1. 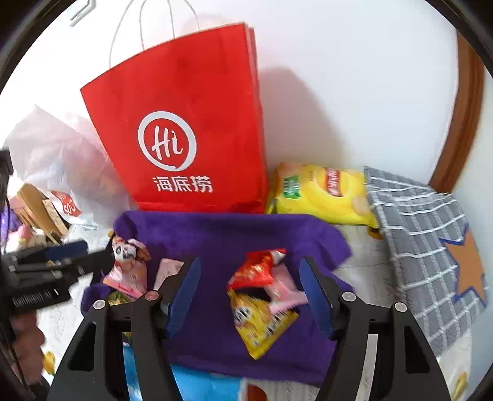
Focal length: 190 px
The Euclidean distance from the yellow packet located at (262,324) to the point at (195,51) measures 26.6 cm.
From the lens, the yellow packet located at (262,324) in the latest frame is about 16.5 cm away.
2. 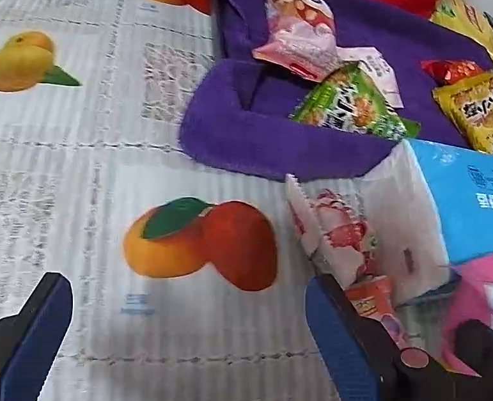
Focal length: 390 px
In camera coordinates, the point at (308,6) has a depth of 25.9 cm.
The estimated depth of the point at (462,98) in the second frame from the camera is 32.0 cm.
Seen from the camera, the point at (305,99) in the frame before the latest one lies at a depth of 26.1 cm.
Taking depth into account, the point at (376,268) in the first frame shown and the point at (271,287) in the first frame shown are 16.7 cm apart.
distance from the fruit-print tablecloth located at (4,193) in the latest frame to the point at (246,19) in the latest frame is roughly 24.0 cm
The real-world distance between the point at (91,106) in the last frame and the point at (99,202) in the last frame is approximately 7.0 cm.
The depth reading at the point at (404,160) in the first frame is 30.8 cm.
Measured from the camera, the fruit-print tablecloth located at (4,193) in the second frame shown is 18.2 cm away.
